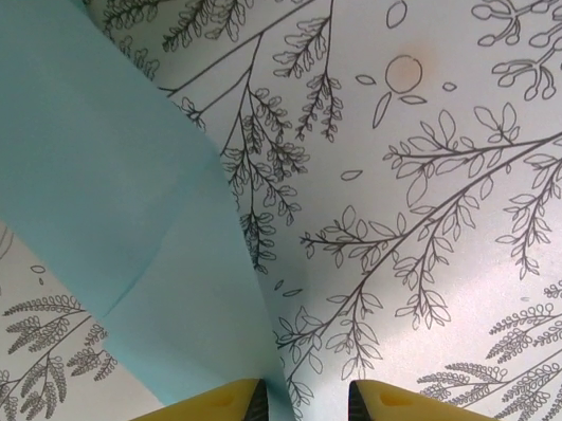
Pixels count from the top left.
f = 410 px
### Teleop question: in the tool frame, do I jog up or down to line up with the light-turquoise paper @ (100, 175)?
up

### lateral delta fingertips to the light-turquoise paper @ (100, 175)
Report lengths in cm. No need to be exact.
left 6

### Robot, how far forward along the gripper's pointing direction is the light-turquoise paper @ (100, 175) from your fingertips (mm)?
44

